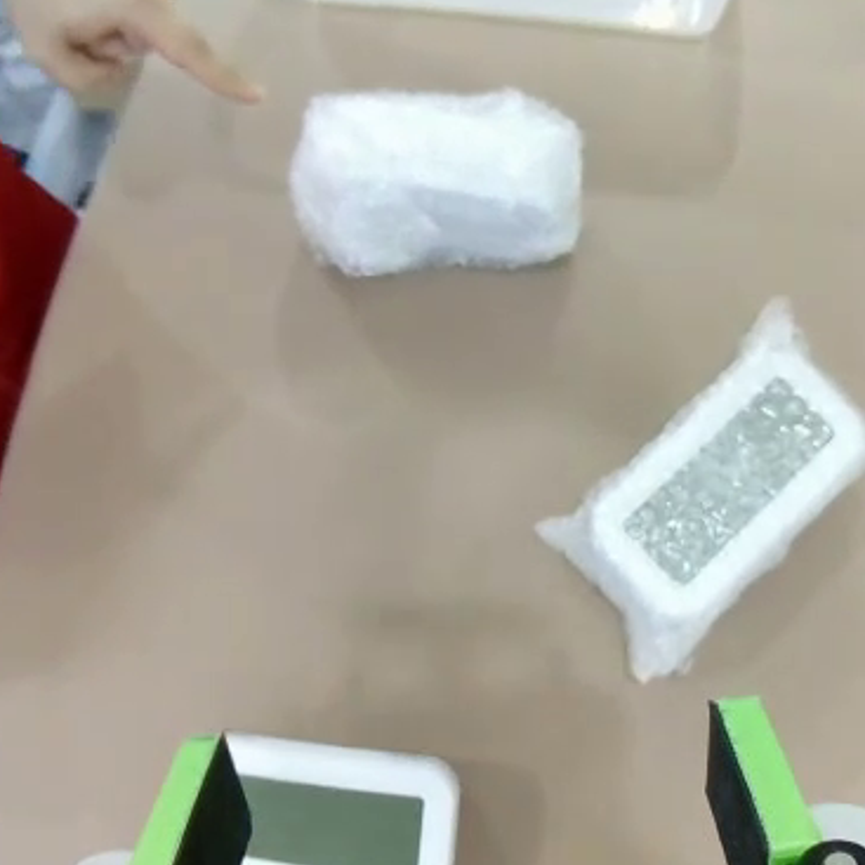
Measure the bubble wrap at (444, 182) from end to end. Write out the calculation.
Physical size ≈ 14.9 cm
Edges: (290, 185), (580, 180)
Size in pixels = √((580 − 290)² + (185 − 180)²) = 290 px
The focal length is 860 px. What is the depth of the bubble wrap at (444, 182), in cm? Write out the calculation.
Depth = focal length × physical size ÷ size in pixels = 860 × 14.9 ÷ 290 = 44.2 cm
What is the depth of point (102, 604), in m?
0.448
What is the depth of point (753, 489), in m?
0.381
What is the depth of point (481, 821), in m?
0.410
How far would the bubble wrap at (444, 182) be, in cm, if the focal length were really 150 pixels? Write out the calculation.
Depth = focal length × physical size ÷ size in pixels = 150 × 14.9 ÷ 290 = 7.7 cm
